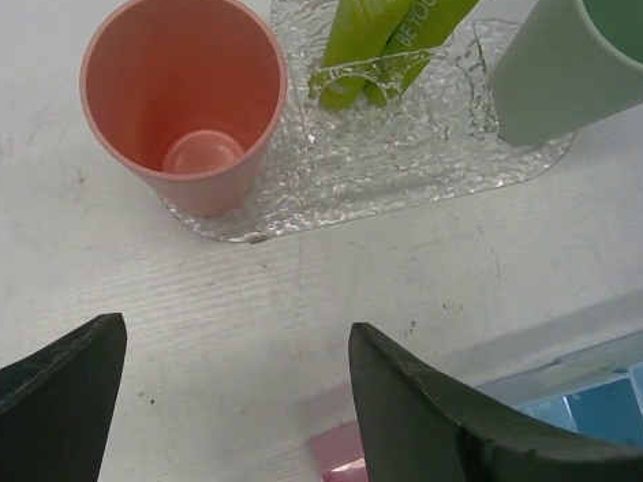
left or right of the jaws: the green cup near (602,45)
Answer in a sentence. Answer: The side of the gripper that the green cup near (602,45) is on is the right.
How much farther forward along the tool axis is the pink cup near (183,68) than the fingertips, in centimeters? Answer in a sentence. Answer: Along the tool axis, the pink cup near (183,68) sits beyond the tool tip by 18.1 cm.
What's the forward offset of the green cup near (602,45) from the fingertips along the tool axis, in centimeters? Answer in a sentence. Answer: The fingertips would draw level with the green cup near (602,45) after a forward move of 14.2 cm.
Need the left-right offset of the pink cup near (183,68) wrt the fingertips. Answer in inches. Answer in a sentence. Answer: The left-right offset of the pink cup near (183,68) with respect to the end effector is 1.4 in to the left.
